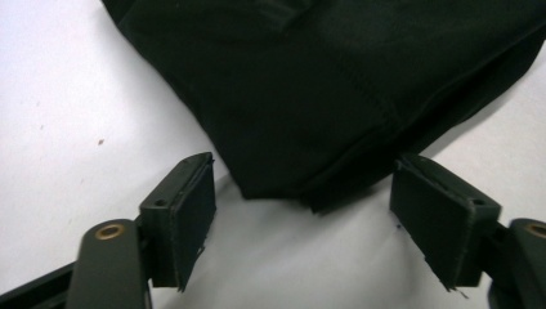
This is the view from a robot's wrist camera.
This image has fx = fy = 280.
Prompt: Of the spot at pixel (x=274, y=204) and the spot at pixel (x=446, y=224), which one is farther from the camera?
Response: spot at pixel (x=274, y=204)

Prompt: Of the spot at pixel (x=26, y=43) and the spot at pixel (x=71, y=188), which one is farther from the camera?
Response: spot at pixel (x=26, y=43)

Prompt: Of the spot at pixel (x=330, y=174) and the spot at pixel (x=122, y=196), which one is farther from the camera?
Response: spot at pixel (x=122, y=196)

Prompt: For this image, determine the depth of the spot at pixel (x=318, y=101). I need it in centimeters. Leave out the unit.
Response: 8.3

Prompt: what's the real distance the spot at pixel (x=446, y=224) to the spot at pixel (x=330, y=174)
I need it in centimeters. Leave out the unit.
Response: 3.0

